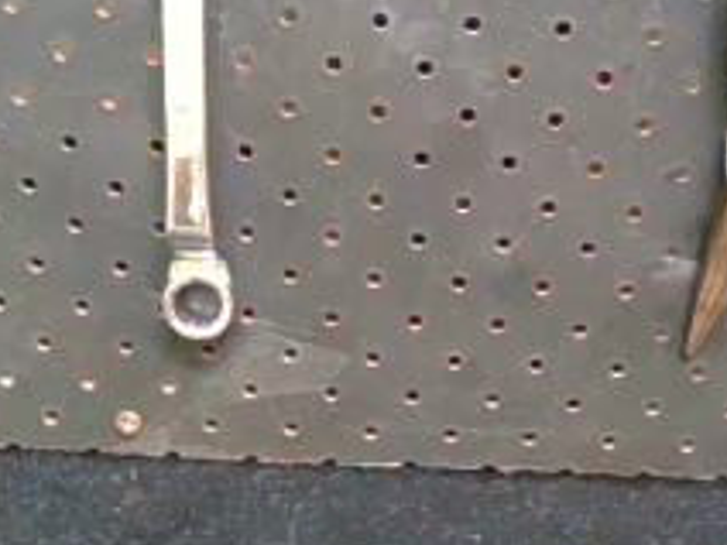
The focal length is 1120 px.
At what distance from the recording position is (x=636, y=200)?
33.2 cm

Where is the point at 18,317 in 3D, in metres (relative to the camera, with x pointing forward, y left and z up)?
(0.358, 0.107, -0.014)

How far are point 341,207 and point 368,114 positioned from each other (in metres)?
0.029

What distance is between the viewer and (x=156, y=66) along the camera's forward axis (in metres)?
0.329

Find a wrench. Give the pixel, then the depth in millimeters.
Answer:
[186,39], 321 millimeters

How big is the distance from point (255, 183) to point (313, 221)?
0.021m

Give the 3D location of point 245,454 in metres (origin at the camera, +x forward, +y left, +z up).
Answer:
(0.369, 0.038, -0.060)

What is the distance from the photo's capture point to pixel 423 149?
1.087ft

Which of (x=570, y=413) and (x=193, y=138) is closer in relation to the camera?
(x=193, y=138)

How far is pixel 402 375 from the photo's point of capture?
0.356 metres

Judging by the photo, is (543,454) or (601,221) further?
(543,454)

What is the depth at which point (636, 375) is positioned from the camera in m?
0.351

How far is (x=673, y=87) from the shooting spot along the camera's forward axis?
1.050 feet

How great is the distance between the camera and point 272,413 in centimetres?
36.4

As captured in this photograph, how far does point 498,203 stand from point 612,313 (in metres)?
0.051

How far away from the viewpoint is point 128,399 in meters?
0.365

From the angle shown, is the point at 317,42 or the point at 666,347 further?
the point at 666,347

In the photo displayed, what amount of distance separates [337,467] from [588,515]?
0.274 ft
